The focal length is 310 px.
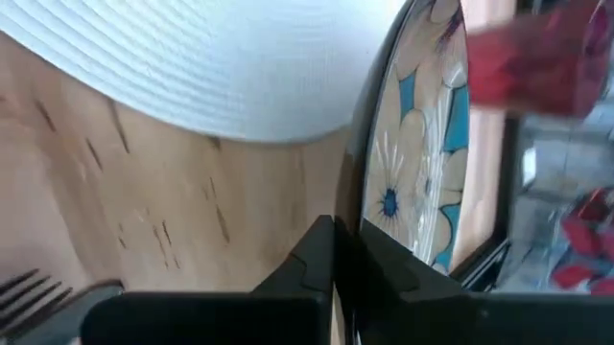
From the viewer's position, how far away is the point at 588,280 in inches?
138.75

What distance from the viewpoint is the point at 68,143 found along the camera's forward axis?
0.440 ft

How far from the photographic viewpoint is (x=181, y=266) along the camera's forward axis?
0.178 m

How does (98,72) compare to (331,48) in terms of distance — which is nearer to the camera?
(98,72)

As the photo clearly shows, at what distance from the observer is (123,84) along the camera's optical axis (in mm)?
142

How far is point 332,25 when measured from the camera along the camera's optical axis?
214 mm

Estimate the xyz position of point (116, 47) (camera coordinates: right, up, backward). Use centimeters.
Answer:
(-8.6, 5.7, -13.8)

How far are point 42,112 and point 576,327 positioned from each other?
0.173 m

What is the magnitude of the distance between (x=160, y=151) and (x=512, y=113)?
270 mm

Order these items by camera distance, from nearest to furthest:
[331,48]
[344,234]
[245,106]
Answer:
[344,234], [245,106], [331,48]

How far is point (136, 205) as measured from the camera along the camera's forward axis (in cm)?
15.7

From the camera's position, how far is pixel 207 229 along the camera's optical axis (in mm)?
184

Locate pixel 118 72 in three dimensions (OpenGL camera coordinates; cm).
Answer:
(-8.7, 4.7, -14.0)

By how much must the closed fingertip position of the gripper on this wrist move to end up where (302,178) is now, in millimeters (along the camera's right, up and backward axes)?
(-16, 16, -114)

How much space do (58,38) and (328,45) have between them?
0.150 m

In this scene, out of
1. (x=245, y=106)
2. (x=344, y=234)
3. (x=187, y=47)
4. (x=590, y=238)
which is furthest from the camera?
(x=590, y=238)

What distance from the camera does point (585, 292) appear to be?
3.556 metres

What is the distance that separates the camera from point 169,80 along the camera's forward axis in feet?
0.505

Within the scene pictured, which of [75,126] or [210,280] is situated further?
[210,280]

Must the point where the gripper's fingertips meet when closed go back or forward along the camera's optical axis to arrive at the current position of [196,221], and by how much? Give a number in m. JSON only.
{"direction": "forward", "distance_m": 0.069}

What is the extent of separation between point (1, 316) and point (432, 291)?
17.3 centimetres

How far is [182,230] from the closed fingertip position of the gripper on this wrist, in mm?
105

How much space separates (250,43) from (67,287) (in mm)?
154

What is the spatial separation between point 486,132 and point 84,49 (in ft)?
1.436

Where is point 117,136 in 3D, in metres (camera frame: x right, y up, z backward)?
(-0.090, 0.018, -0.145)

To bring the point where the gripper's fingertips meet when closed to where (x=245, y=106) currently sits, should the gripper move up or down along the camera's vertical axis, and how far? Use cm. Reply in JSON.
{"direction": "up", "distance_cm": 5.9}
